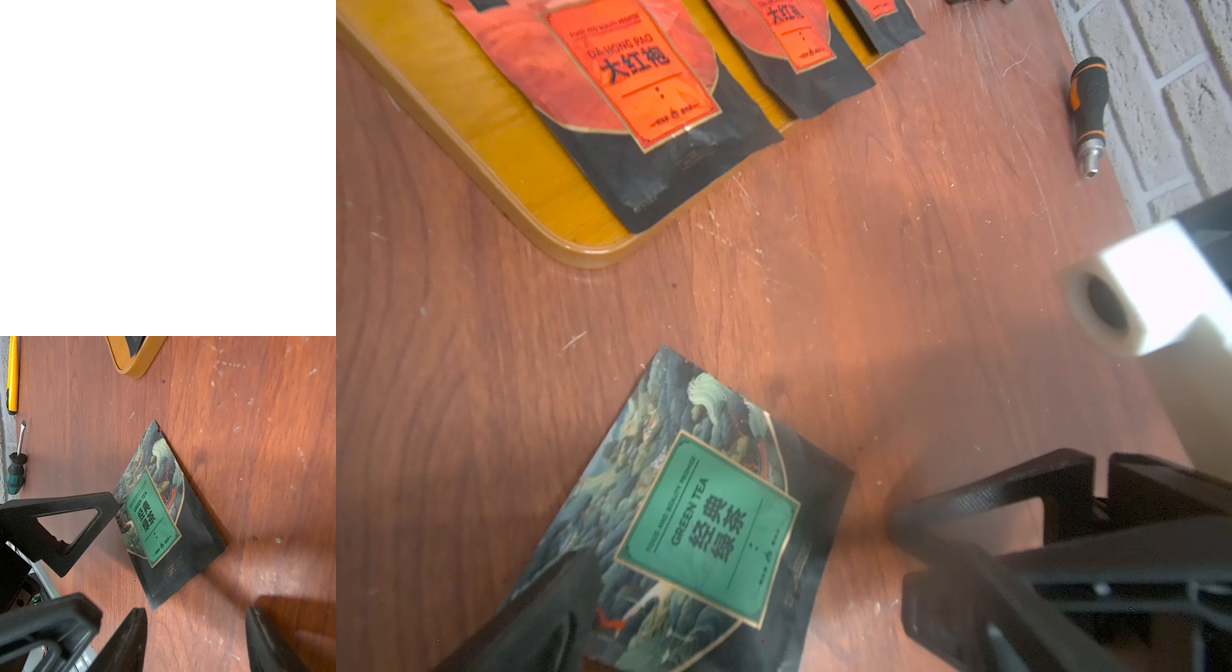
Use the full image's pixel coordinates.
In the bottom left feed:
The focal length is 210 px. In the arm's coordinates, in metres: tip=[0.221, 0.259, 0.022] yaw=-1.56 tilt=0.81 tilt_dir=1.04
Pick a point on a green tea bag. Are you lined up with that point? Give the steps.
Green tea bag: at (162, 517)
Where the gripper would land, going straight down: (220, 604)
Error right in the picture ≈ -0.044 m
Error up in the picture ≈ 0.037 m
Picture right, in the arm's axes = (cos(yaw), sin(yaw)) = (cos(-1.56), sin(-1.56)) = (0.011, -1.000)
Picture up, in the arm's axes = (-sin(yaw), cos(yaw)) = (1.000, 0.011)
Move = error right × picture right + error up × picture up = -0.044 × (0.011, -1.000) + 0.037 × (1.000, 0.011) = (0.037, 0.044) m
New position = tip + move = (0.221, 0.259) + (0.037, 0.044) = (0.258, 0.303) m
Distance to move = √(0.037² + 0.044²) = 0.057 m
Lined up (within 0.02 m)? 0.057 ≥ 0.02, so no
